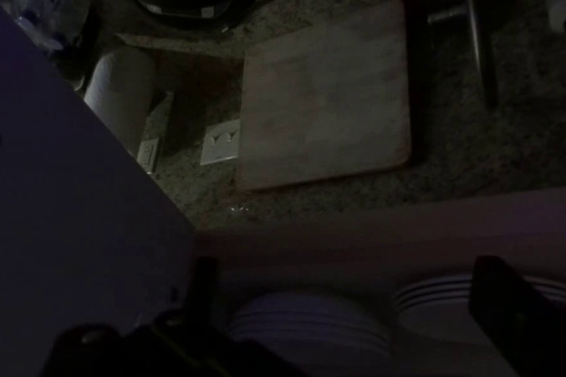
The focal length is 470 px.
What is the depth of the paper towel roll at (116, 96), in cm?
106.3
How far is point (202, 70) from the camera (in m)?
1.177
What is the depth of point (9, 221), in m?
0.343
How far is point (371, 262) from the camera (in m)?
0.535
